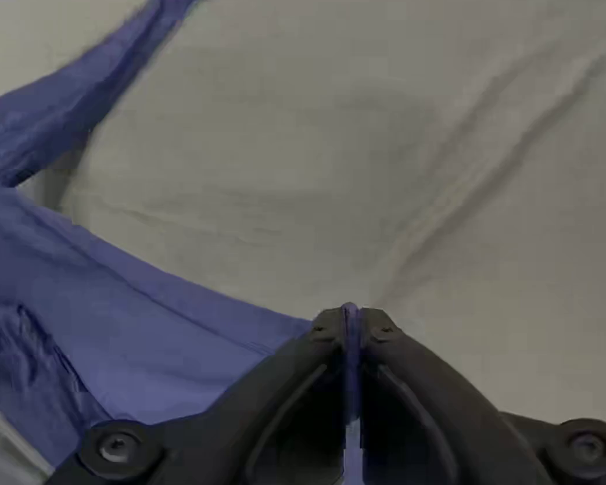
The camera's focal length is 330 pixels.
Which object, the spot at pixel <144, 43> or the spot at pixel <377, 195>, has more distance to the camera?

spot at pixel <144, 43>

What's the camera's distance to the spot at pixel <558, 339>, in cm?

25.8

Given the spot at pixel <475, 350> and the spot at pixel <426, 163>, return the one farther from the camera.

spot at pixel <426, 163>

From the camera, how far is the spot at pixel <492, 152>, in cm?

30.4

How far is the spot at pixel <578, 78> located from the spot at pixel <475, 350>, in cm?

40.2

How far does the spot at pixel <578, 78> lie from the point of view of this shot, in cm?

31.1

